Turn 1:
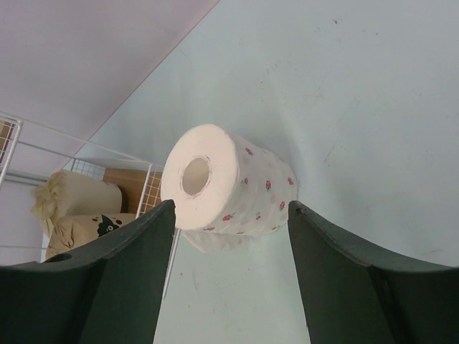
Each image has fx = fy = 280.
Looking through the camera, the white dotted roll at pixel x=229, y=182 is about 240 mm away.
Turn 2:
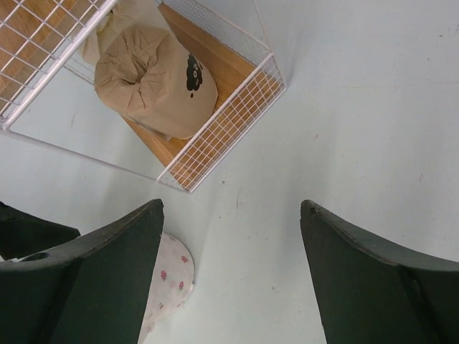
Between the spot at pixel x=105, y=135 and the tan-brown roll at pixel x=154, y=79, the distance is 216 mm.
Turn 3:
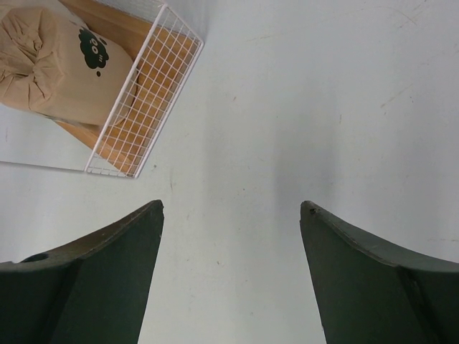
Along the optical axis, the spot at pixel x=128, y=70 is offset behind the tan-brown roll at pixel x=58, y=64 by 78 mm.
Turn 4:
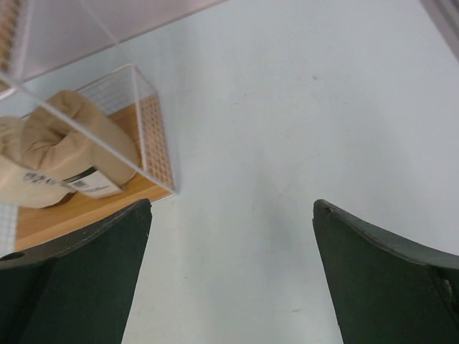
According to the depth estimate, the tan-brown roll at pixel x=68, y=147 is 311 mm from the camera.
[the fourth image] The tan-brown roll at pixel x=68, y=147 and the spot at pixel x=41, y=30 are 412 mm apart.
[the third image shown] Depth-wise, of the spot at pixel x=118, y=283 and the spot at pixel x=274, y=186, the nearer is the spot at pixel x=118, y=283.
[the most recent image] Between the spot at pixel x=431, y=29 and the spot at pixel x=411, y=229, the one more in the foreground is the spot at pixel x=411, y=229.
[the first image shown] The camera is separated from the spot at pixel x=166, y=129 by 533 mm.
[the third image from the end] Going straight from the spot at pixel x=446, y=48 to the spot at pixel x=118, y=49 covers 359 mm.
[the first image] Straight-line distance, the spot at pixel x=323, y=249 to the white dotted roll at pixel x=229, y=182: 154 mm.
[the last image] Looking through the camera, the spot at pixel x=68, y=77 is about 563 mm away.
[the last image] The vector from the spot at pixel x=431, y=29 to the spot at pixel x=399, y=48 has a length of 46 mm.
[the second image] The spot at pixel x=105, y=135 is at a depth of 458 mm.
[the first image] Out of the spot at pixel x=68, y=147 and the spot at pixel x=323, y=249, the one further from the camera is the spot at pixel x=68, y=147.
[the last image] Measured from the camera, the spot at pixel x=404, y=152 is 320 mm away.
